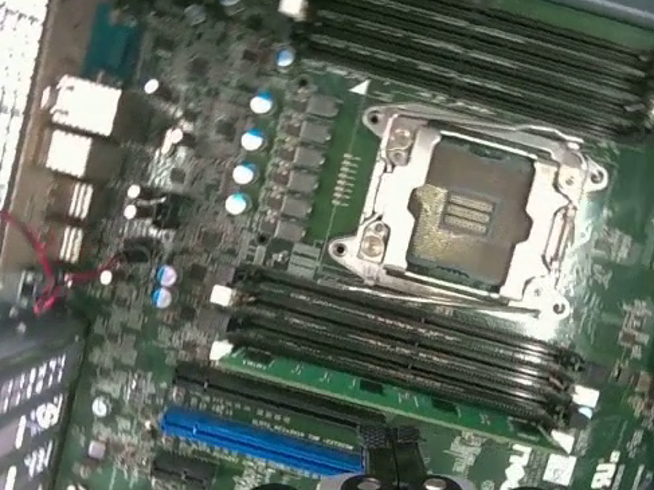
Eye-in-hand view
* **the spot at pixel (331, 137) distance from lens:** 8.6 inches
* **distance from the spot at pixel (331, 137) to the spot at pixel (604, 285):** 5.1 inches
* **lens-to-spot at pixel (604, 285) distance:** 8.4 inches
